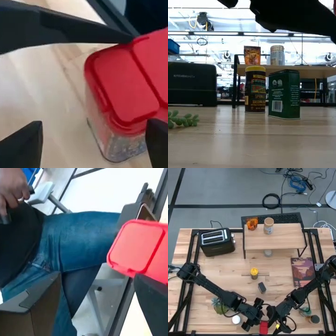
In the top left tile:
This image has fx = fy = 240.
**Question:** What distance separates the tin seen at (156, 86) from the spot at (82, 90)?
(A) 10 cm
(B) 4 cm
(C) 6 cm
(D) 16 cm
**Answer:** A

**Question:** From where this photo was taken, how far away is the tin seen at (156, 86)?
(A) 6 cm
(B) 11 cm
(C) 23 cm
**Answer:** B

**Question:** Judging from the image, how far is the spot at (63, 86) from the spot at (60, 1)?
(A) 10 cm
(B) 17 cm
(C) 6 cm
(D) 4 cm
**Answer:** A

